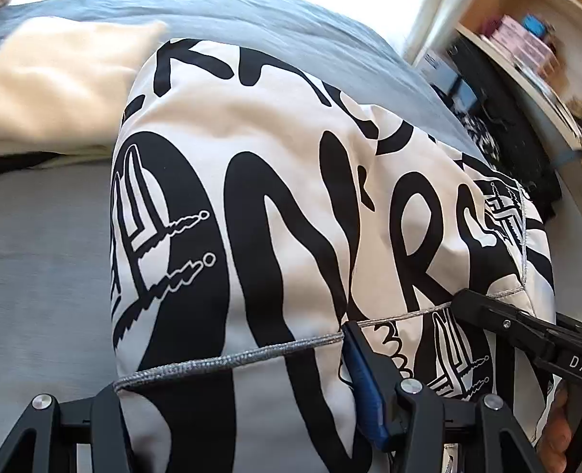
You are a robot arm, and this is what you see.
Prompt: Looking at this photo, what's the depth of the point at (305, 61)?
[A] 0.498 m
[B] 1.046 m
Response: [A]

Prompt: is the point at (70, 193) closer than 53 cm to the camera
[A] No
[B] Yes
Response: [B]

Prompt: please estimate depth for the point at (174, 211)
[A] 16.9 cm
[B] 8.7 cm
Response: [B]

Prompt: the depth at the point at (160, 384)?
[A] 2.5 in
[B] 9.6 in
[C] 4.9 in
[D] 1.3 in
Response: [A]

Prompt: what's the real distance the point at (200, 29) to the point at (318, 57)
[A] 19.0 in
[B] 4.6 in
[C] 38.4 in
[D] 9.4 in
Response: [D]

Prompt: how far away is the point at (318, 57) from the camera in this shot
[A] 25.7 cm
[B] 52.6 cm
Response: [B]

